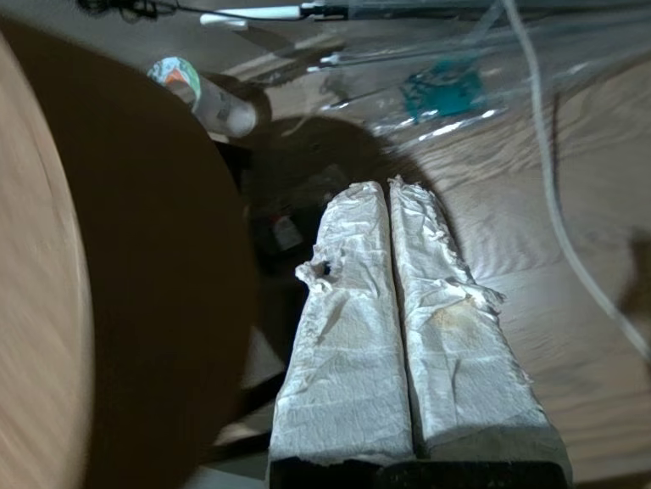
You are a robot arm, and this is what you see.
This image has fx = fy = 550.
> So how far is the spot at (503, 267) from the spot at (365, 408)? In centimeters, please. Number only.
75.5
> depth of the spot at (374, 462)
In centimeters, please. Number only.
6.8
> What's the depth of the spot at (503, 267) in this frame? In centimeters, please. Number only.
78.4
